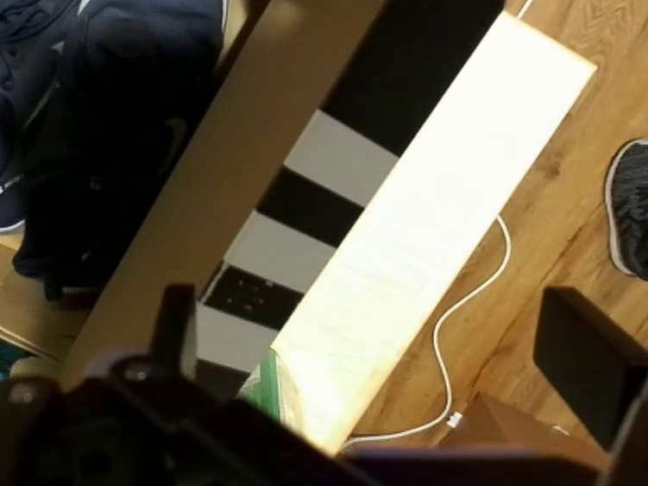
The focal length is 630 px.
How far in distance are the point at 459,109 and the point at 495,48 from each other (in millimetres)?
55

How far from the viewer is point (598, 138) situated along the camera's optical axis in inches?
54.97

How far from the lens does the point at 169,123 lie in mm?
480

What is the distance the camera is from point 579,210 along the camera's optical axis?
4.750 feet

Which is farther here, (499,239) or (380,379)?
(499,239)

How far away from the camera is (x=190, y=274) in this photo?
0.969 feet

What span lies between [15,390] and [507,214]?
4.619 ft

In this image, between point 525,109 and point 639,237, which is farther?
point 639,237

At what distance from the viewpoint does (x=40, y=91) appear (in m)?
0.443

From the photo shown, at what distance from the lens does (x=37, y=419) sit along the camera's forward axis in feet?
0.315

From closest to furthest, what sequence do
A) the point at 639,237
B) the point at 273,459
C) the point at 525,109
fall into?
the point at 273,459 → the point at 525,109 → the point at 639,237

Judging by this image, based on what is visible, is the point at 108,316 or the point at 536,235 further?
the point at 536,235

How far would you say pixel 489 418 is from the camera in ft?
5.044

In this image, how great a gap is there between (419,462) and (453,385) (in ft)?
5.134

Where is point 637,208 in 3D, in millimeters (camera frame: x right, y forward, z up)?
(633, 1383, 71)

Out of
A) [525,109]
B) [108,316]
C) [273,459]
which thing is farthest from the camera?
[525,109]

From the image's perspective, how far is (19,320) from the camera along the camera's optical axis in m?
0.473

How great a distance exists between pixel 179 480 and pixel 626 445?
6.4 cm

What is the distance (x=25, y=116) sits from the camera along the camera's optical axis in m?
0.443

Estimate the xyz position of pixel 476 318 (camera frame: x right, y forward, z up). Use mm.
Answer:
(350, 1529, -174)

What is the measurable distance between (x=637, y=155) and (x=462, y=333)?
527mm

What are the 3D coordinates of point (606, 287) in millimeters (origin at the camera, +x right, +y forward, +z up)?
(632, 1526, -101)

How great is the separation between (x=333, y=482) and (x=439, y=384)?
5.139ft
